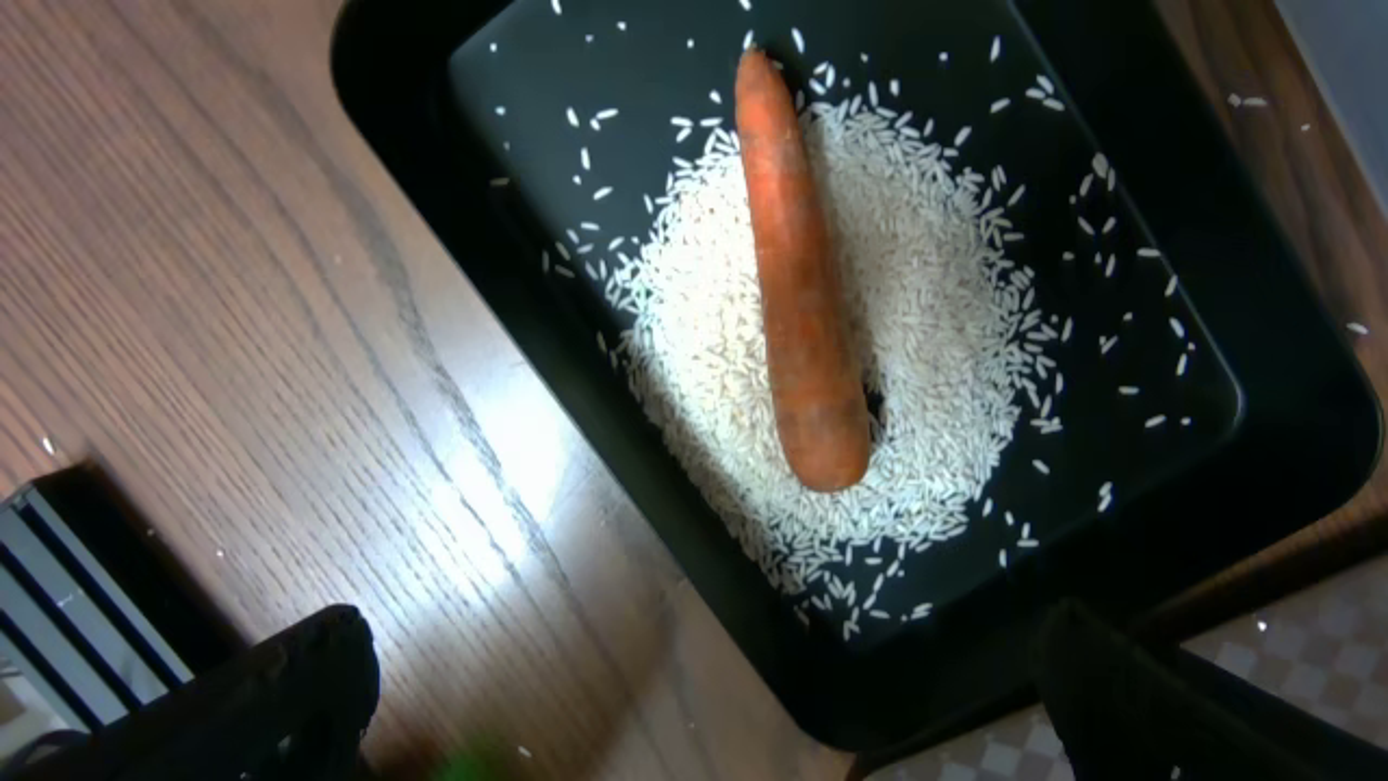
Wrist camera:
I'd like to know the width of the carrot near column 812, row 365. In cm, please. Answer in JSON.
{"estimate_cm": 2.2}
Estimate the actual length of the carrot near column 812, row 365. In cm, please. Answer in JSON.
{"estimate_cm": 12.9}
